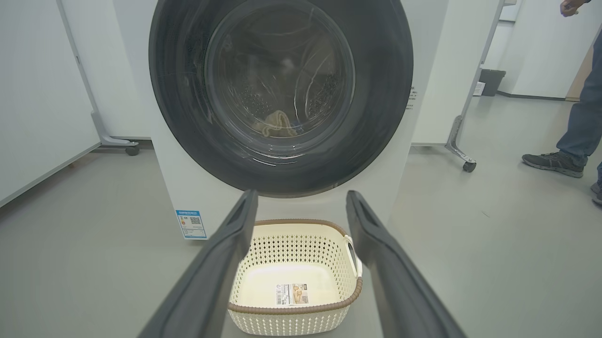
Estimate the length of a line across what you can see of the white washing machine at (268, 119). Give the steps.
True span ≈ 58.3 cm
Edge pixels: (145, 119), (416, 119)
Apparent span = 416 - 145 = 271 px
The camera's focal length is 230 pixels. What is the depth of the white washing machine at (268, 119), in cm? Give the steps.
Depth = focal length · true span / apparent span = 230 · 58.3 / 271 = 49.5 cm
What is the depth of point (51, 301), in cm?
53.3
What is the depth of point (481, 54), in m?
1.046
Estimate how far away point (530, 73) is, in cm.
277.4
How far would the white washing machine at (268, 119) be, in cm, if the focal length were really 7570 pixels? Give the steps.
Depth = focal length · true span / apparent span = 7570 · 58.3 / 271 = 1628.5 cm
